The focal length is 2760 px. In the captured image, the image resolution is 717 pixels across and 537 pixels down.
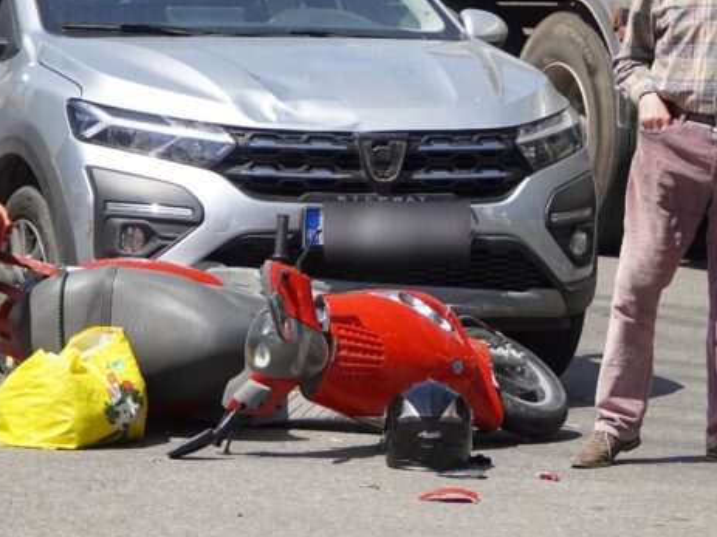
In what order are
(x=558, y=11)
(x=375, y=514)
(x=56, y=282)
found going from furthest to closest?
(x=558, y=11) → (x=56, y=282) → (x=375, y=514)

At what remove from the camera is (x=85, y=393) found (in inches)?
310

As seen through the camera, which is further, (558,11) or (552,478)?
(558,11)

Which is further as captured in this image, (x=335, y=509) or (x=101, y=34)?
(x=101, y=34)

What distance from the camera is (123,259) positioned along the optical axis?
8.30 m

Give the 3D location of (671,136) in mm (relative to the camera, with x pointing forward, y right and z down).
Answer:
(7599, 863, -363)

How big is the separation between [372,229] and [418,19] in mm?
1582

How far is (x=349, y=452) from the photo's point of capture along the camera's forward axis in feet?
26.0

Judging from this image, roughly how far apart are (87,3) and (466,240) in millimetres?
1705

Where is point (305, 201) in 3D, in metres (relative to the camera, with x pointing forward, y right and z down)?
(8.37, -0.16, -0.20)

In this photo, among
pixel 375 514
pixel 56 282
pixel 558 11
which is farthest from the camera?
pixel 558 11

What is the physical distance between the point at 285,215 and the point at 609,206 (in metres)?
5.45

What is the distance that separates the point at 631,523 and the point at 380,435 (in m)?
1.49

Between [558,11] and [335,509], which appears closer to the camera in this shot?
[335,509]

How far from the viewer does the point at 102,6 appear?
30.6 feet

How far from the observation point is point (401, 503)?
712 centimetres

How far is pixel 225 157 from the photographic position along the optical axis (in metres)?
8.33

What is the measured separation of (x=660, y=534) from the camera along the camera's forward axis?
671 cm

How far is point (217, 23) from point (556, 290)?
155 centimetres

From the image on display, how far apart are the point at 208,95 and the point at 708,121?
167cm

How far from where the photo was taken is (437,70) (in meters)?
8.93

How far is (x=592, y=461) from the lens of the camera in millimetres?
7685

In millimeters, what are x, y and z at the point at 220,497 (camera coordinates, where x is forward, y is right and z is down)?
(7148, -354, 589)
